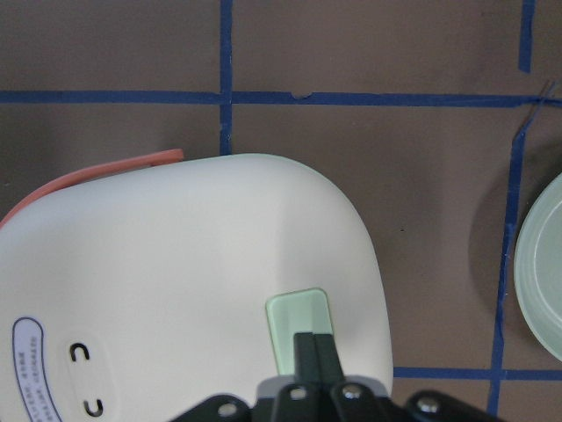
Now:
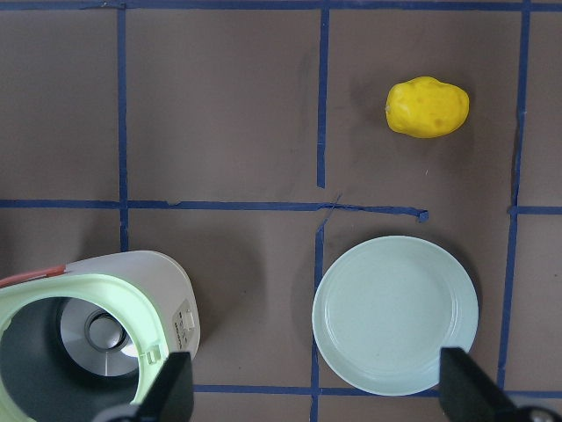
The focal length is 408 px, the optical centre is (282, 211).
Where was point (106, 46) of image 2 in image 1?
out of view
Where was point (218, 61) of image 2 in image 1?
out of view
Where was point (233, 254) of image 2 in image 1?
[387, 173]
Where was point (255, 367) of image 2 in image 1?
[413, 341]
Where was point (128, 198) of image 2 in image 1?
[233, 88]
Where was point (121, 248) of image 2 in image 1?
hidden
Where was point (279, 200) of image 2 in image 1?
[461, 91]
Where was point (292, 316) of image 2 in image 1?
[471, 267]
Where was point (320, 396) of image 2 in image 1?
[503, 381]
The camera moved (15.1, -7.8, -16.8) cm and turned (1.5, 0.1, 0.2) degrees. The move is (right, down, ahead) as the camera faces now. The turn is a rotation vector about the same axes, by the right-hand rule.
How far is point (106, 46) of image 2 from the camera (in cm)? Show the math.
Same point in image 1: out of view, so can't triangulate
Depth ≈ 49.3 cm
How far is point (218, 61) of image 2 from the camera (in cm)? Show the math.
Same point in image 1: out of view, so can't triangulate
Depth ≈ 49.3 cm
